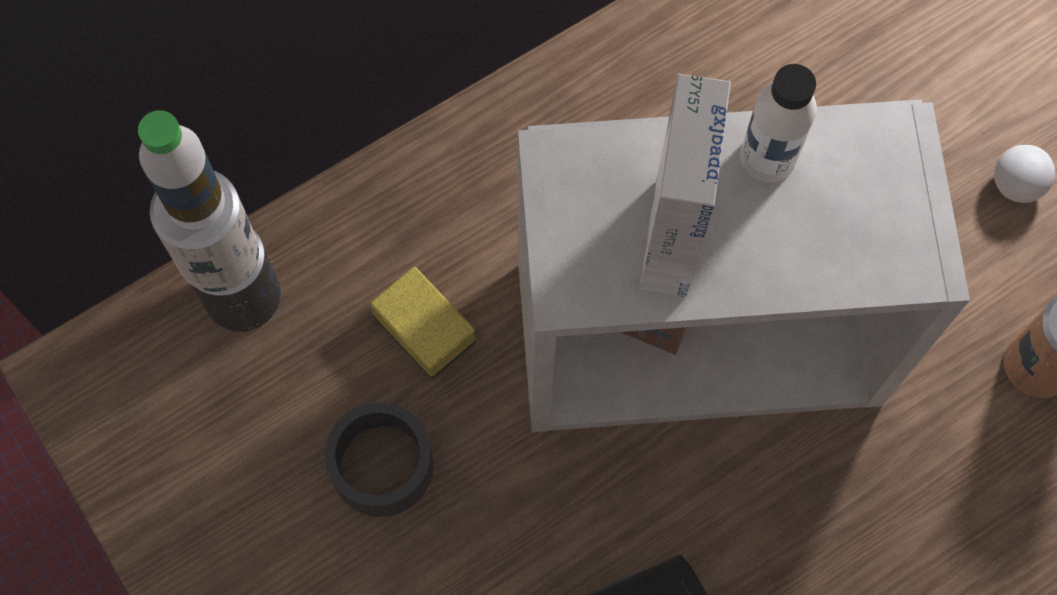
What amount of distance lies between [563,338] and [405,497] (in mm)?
216

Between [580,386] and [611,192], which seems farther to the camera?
[580,386]

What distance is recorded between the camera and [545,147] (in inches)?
46.61

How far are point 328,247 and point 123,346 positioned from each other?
0.712 feet

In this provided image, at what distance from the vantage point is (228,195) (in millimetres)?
1250

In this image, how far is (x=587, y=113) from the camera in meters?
1.523

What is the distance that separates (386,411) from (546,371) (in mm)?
202

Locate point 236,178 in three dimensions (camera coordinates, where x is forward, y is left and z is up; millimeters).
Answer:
(2058, 400, 163)

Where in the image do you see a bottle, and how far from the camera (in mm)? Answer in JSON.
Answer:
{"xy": [180, 171], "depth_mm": 1145}

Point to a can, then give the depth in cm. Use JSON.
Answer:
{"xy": [211, 245], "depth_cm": 124.0}

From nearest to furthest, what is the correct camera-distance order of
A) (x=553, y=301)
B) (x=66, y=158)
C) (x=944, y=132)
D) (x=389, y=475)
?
(x=553, y=301), (x=389, y=475), (x=944, y=132), (x=66, y=158)

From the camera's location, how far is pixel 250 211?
2166 mm

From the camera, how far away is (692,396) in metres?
1.404

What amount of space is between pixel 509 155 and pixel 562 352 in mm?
220

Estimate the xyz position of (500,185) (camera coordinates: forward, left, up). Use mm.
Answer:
(1495, 27, 112)

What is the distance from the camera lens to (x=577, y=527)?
1378 mm

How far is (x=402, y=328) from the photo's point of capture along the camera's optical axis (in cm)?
140.4

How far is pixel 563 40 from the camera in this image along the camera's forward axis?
1.551 metres

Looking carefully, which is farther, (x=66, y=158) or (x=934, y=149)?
(x=66, y=158)
